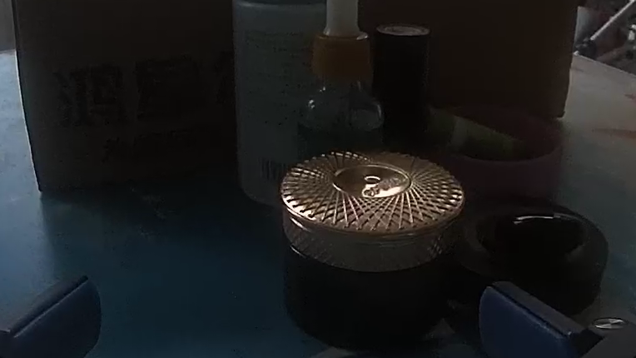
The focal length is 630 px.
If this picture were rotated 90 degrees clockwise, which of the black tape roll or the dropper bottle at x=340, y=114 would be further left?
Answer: the black tape roll
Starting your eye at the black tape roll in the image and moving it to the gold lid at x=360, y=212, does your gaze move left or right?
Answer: left
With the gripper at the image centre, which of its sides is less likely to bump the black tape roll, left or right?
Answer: left
